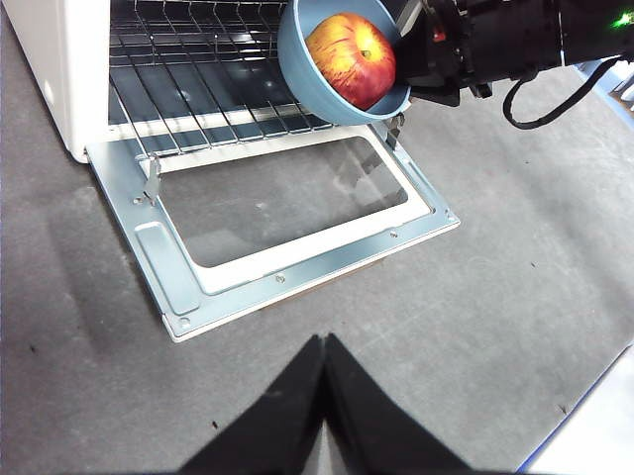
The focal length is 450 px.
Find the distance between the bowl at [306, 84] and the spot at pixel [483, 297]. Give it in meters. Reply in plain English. The straight-line distance between the bowl at [306, 84] and the spot at pixel [483, 297] is 0.276 m.
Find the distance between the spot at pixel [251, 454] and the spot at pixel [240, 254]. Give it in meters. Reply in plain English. The straight-line distance between the spot at pixel [251, 454] and the spot at pixel [240, 254] is 0.313 m.
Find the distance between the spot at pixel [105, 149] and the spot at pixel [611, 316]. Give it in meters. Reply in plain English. The straight-line distance between the spot at pixel [105, 149] and the spot at pixel [611, 316] is 0.555 m.
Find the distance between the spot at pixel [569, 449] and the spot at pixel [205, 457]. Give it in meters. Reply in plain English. The straight-line distance between the spot at pixel [569, 449] and the spot at pixel [205, 457] is 0.435 m.
